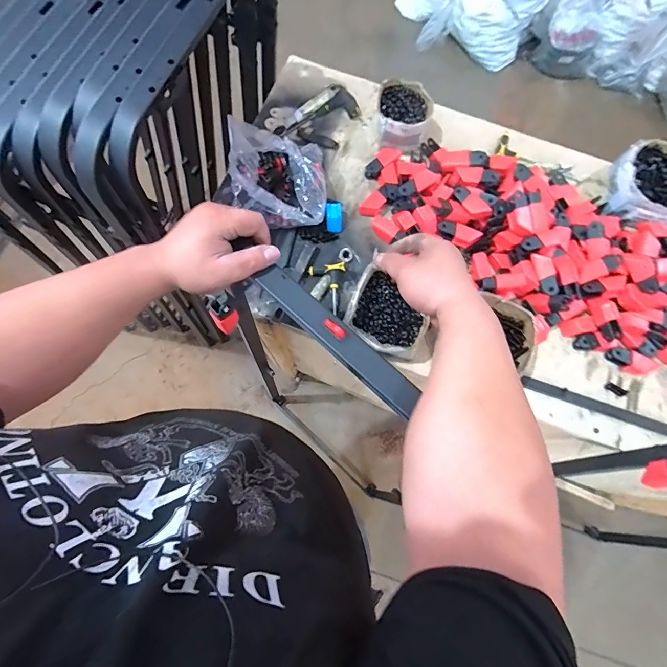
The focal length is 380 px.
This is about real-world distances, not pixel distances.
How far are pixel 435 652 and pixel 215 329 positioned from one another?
54.11 inches

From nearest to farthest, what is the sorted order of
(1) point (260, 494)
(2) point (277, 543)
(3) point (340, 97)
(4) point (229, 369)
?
(2) point (277, 543) → (1) point (260, 494) → (3) point (340, 97) → (4) point (229, 369)

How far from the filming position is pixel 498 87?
202.0 centimetres

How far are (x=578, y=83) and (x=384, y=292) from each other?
2.314 meters

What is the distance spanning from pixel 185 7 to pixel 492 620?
745mm

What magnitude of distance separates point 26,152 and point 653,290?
42.02 inches

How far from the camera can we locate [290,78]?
90.3 centimetres

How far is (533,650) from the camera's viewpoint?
192 millimetres

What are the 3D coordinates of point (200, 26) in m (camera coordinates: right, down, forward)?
(-0.183, -0.422, 0.526)

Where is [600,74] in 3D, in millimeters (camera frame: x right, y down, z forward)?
(1489, -1446, 2134)

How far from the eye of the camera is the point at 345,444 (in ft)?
4.752

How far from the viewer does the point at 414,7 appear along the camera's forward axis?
6.895 ft

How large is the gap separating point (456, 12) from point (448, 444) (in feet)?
8.238

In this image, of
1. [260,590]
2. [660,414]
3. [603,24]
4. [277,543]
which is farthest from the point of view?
[603,24]

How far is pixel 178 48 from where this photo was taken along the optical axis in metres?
0.508

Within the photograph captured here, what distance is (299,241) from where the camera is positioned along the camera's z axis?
0.781 metres

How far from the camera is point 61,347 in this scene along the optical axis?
383mm

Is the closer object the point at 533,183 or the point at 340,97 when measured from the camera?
the point at 533,183

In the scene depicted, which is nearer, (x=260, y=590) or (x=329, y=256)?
(x=260, y=590)

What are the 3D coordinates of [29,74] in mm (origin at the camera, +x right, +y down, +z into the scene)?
(-414, -352, 520)

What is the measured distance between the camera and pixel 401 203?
2.587 feet

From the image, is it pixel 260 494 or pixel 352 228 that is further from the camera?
pixel 352 228

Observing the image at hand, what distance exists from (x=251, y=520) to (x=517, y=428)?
0.202 metres
